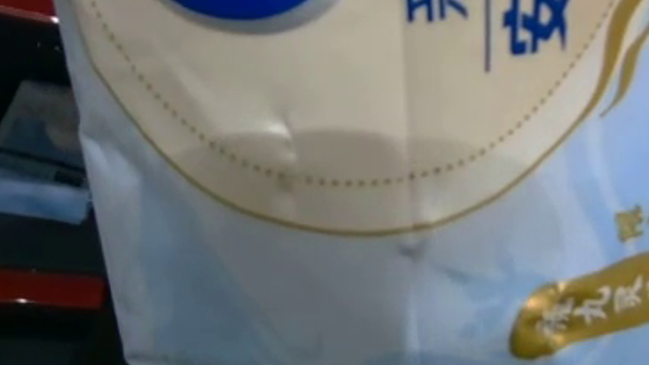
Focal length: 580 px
### How far does point (24,170) lie from the point of view of this shot?
0.662 meters

### What's the depth to point (41,266)?
0.658 meters

### What distance is there between point (6,264) and point (59,130)?
0.164 meters

